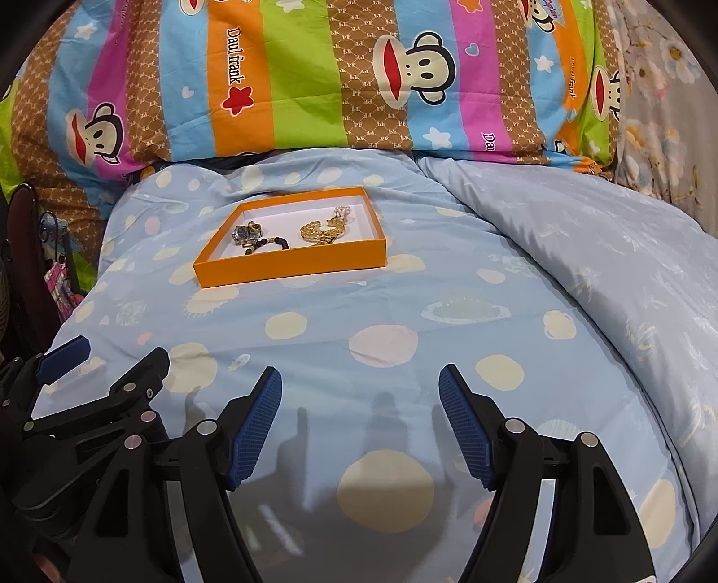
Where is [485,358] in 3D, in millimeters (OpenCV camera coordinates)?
(87, 39, 177)

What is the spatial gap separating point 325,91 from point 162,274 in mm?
461

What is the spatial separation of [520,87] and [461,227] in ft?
1.86

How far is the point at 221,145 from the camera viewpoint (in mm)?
467

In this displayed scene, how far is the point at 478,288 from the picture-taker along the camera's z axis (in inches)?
9.48

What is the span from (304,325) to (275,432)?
9.2cm

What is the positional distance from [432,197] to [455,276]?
0.738 ft

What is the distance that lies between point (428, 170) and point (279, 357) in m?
0.50

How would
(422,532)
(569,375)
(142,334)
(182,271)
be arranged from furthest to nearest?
(182,271) > (142,334) > (569,375) > (422,532)

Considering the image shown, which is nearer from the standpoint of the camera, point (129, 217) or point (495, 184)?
point (495, 184)

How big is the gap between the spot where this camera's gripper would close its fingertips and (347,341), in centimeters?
7.0

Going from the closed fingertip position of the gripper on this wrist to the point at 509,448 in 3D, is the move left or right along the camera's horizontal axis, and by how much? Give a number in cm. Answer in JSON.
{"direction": "right", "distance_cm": 4.1}

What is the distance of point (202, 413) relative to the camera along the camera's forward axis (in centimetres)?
15.2

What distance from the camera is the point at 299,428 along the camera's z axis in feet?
0.48

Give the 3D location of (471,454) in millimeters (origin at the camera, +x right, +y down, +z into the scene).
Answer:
(35, 47, 72)

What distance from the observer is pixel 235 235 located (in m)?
0.35

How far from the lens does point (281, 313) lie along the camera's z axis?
0.23 meters

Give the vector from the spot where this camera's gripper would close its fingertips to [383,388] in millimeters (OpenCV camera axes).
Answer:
(13, 16, 36)

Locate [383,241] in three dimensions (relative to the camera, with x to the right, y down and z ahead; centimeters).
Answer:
(2.3, -5.9, 26.5)

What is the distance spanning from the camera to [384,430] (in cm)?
14.3

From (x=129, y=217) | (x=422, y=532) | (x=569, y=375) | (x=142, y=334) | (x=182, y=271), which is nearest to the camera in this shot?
(x=422, y=532)

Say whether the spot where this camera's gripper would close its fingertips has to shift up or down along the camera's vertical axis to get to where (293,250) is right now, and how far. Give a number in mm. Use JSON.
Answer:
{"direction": "up", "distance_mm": 85}

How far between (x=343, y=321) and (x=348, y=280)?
2.31 inches

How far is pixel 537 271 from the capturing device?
0.26 m

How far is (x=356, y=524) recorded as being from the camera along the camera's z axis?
0.10 meters

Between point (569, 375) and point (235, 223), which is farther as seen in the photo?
point (235, 223)

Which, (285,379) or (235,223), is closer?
(285,379)
